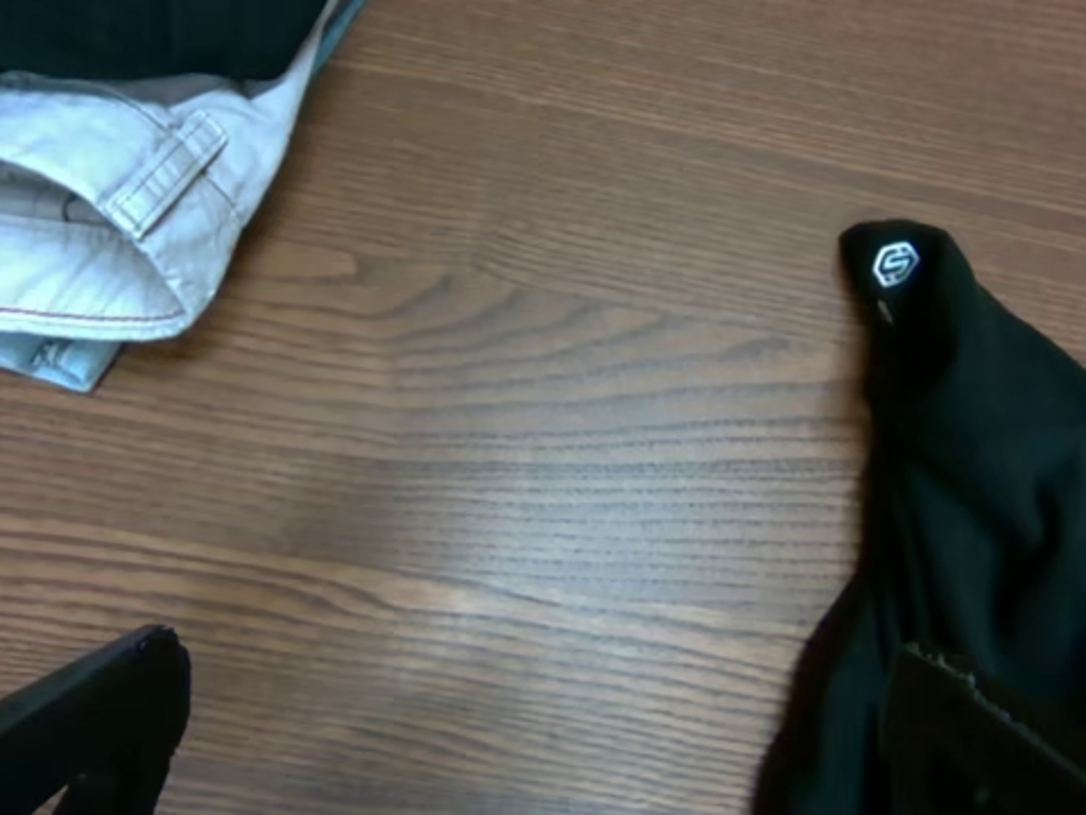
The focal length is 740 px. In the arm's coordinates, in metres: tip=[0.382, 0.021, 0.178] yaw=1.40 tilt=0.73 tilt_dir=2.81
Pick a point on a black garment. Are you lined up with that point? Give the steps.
Black garment: pixel (1028, 573)
Where the gripper would land if it went straight down: (462, 627)
Error right in the image: about 0.197 m
Error up in the image: about 0.020 m
Image right, in the arm's axes = (cos(yaw), sin(yaw)) = (cos(1.40), sin(1.40)) = (0.170, 0.985)
Image up, in the arm's axes = (-sin(yaw), cos(yaw)) = (-0.985, 0.170)
Move = error right * image right + error up * image up = 0.197 * (0.170, 0.985) + 0.020 * (-0.985, 0.170) = (0.014, 0.197) m
Target = tip + move = (0.382, 0.021) + (0.014, 0.197) = (0.396, 0.218) m
Distance to move = sqrt(0.014^2 + 0.197^2) = 0.197 m
Lined up (within 0.02 m)? 0.197 >= 0.02, so no
